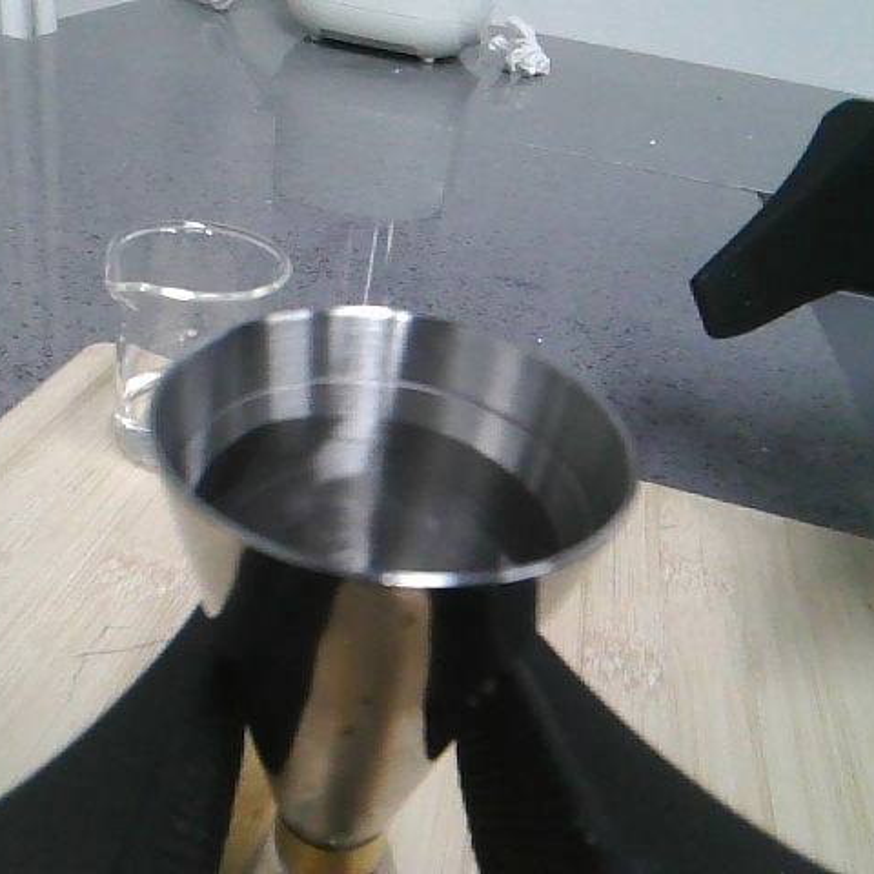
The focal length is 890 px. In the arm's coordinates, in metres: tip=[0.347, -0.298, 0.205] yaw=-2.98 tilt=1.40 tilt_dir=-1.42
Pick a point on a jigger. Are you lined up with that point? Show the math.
Jigger: at (388, 477)
Going straight down, the gripper lands at: (356, 655)
Gap right in the image ≈ 0.002 m
Gap up in the image ≈ 0.012 m
Image right, in the arm's axes = (cos(yaw), sin(yaw)) = (cos(-2.98), sin(-2.98)) = (-0.987, -0.161)
Image up, in the arm's axes = (-sin(yaw), cos(yaw)) = (0.161, -0.987)
Move = gap right * image right + gap up * image up = 0.002 * (-0.987, -0.161) + 0.012 * (0.161, -0.987) = (0.000, -0.012) m
New position = tip + move = (0.347, -0.298) + (0.000, -0.012) = (0.347, -0.310) m
Distance to move = sqrt(0.000^2 + (-0.012)^2) = 0.012 m
Lined up (within 0.02 m)? 0.012 < 0.02, so yes
